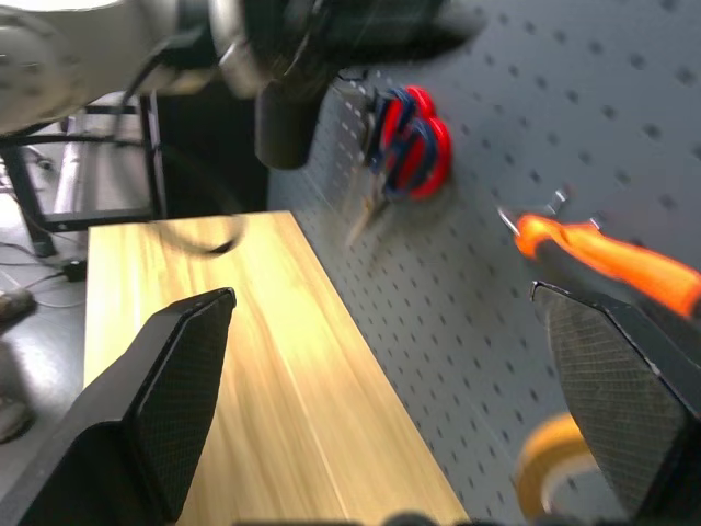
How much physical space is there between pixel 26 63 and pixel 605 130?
0.955 ft

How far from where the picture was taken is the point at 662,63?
0.192m

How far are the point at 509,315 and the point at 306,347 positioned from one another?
0.242 metres

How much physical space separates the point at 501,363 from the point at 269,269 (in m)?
0.340

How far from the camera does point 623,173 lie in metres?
0.210

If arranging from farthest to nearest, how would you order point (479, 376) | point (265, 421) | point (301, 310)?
point (301, 310) > point (265, 421) > point (479, 376)

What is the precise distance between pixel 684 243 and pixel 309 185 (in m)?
0.475

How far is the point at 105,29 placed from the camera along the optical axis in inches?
8.64

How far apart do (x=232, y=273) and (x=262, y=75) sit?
36.3 centimetres

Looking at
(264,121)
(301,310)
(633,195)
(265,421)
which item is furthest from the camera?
(301,310)

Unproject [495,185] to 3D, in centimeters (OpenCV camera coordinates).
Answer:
(10.0, -5.2, 28.4)

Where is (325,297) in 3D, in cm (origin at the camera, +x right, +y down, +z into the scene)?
(-2.2, 4.1, 53.4)

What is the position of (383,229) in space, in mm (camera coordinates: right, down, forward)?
(39, -33, 422)

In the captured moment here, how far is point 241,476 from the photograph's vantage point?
35.7 cm

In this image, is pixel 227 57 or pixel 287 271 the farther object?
pixel 287 271

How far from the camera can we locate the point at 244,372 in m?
0.434

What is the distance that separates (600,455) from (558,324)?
2.7cm

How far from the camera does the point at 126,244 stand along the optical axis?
1.838ft

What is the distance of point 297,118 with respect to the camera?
0.818 feet

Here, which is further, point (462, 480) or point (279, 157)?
point (462, 480)

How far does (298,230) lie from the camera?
639mm

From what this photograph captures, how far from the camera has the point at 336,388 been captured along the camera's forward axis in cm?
43.5

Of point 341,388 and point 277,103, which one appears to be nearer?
point 277,103
